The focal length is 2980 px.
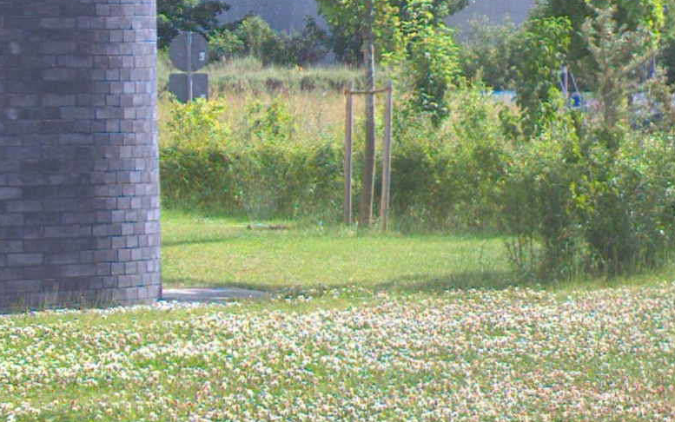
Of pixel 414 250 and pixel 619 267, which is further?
pixel 414 250

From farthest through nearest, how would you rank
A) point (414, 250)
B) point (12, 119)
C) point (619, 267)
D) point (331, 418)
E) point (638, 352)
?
point (414, 250) > point (619, 267) > point (12, 119) > point (638, 352) > point (331, 418)

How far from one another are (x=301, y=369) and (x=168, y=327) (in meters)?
2.98

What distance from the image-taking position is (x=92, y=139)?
728 inches

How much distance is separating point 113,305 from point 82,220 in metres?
0.56

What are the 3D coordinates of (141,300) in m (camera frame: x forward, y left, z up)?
(18.54, 1.22, -0.55)

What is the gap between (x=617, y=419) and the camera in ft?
38.5

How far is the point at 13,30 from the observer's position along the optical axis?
1819 cm

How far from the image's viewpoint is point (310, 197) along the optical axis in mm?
33068

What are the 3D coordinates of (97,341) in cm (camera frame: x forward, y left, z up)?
(1547, 125, -68)

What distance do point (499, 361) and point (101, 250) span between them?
485 cm

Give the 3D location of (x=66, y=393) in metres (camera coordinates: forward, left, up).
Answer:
(13.17, 1.20, -0.80)

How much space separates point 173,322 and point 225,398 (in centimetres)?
447

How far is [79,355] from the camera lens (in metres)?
14.8

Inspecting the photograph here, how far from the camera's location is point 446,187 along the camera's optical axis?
30089 mm

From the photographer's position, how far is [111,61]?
18.5m

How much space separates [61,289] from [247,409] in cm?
610

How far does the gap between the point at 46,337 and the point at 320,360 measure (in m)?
2.38

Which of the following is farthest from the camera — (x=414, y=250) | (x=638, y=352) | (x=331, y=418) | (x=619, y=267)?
(x=414, y=250)

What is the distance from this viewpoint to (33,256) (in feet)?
60.0

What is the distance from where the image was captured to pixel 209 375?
1385 cm

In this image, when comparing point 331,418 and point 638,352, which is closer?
point 331,418

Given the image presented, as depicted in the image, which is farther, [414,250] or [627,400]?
[414,250]
